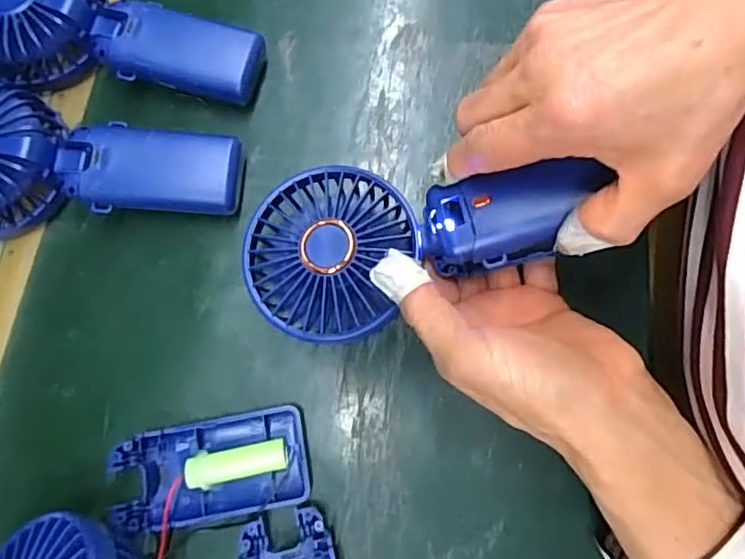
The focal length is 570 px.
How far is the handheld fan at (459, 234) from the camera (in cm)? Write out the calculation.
Edge pixels: (245, 283), (614, 173)
Physical size ≈ 18.6 cm
Size in the image = √((614 - 245)² + (283 - 173)²) = 385 px
Distance from the camera = focal length × physical size / size in the image = 570 × 18.6 / 385 = 27.5 cm
